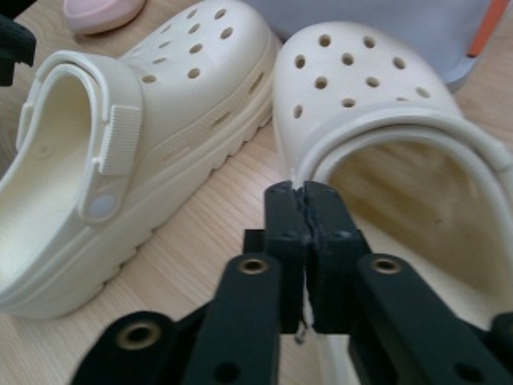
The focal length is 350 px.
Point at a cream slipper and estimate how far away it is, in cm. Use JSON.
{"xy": [137, 121], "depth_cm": 18.4}
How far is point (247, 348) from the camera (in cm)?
5.3
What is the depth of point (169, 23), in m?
0.248
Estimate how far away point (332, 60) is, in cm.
18.9
